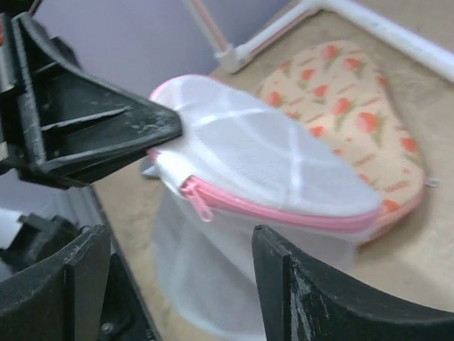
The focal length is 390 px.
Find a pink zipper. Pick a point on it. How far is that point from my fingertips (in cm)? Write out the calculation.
Where the fingertips would meet: pixel (180, 231), depth ~ 15.0 cm
Pink zipper: pixel (207, 198), depth ~ 20.0 cm
Ahead = object depth - fingertip depth = 20.0 - 15.0 = 5.0 cm
Right of the fingertips ~ 1.3 cm
Down from the fingertips ~ -1.2 cm
Total distance = sqrt(ahead**2 + right**2 + down**2) = sqrt(5.0**2 + 1.3**2 + (-1.2)**2) = 5.3 cm
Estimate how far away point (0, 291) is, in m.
0.084
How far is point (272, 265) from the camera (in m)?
0.123
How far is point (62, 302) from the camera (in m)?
0.096
